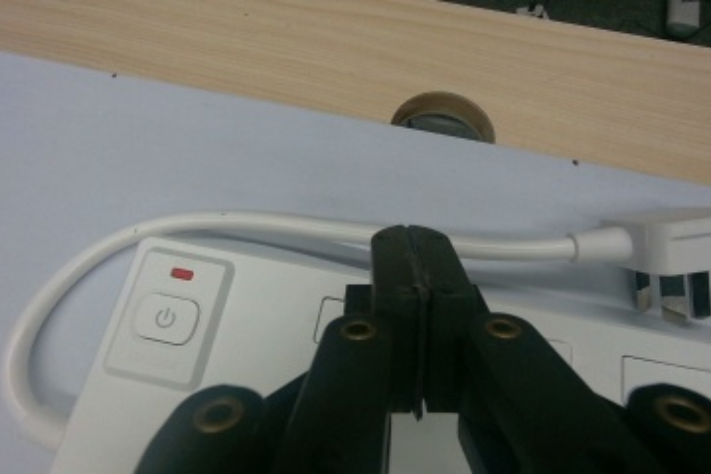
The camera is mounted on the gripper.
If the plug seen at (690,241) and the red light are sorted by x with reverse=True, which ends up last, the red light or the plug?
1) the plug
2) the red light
2) the red light
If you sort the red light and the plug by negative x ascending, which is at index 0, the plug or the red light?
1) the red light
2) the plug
2) the plug
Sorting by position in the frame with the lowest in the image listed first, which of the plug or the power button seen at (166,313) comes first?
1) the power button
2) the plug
1) the power button
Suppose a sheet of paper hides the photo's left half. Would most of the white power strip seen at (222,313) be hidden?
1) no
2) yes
2) yes
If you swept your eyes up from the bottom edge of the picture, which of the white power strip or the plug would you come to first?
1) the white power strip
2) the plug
1) the white power strip
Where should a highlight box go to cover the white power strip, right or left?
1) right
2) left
2) left
